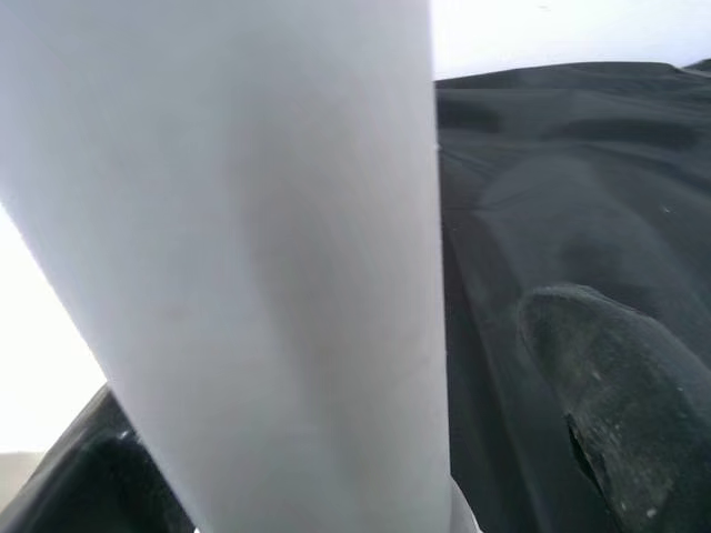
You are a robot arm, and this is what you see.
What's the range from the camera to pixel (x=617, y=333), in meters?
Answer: ~0.070 meters
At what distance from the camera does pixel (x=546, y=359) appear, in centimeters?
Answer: ~8.5 centimeters
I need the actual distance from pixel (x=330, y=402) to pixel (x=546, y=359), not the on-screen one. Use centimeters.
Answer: ~4.6 centimeters
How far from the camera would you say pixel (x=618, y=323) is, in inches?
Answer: ~2.9 inches
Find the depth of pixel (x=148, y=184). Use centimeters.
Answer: ~6.4 centimeters
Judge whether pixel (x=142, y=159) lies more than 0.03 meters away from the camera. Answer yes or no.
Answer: yes
